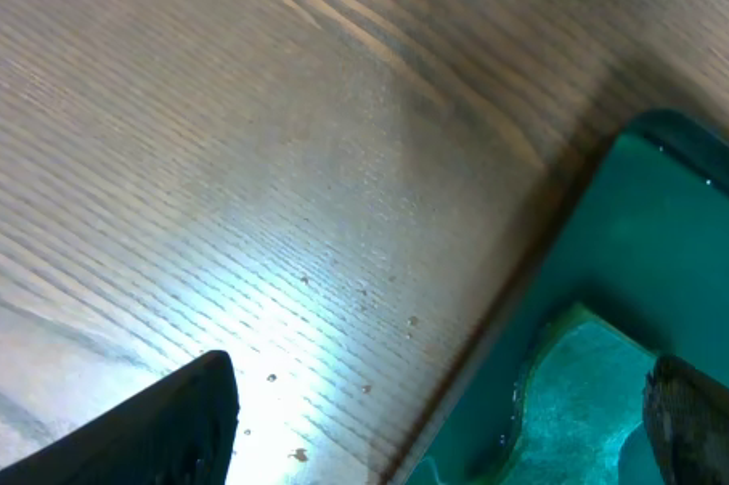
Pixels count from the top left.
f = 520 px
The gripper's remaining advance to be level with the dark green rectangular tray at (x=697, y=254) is 0.171 m.
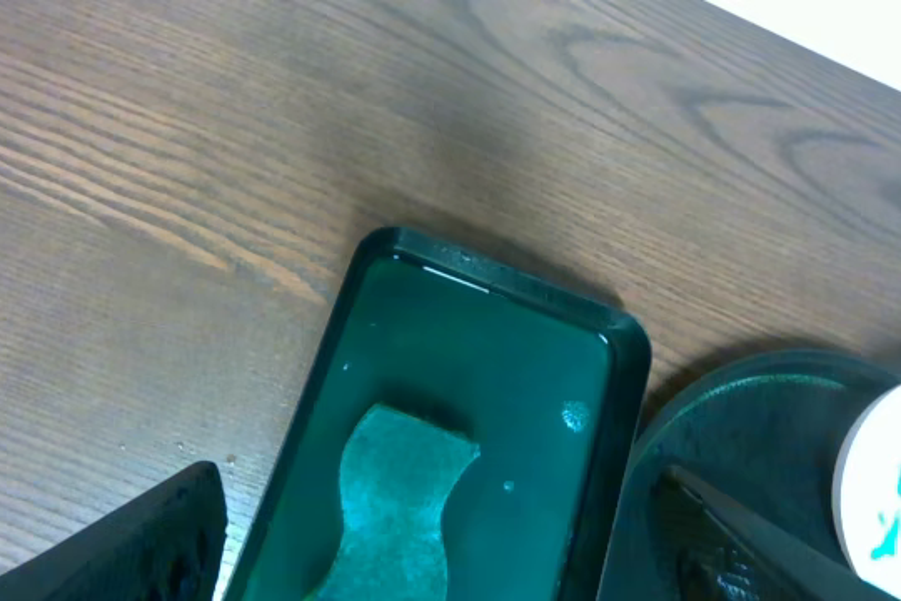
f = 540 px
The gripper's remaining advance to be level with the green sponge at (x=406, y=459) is 0.156 m.
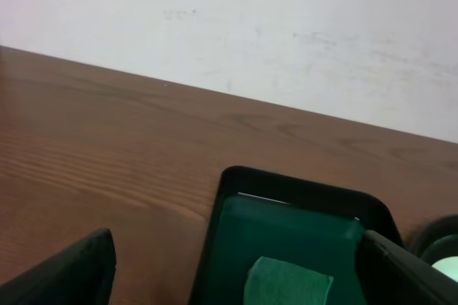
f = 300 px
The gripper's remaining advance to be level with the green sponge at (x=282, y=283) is 0.092 m.
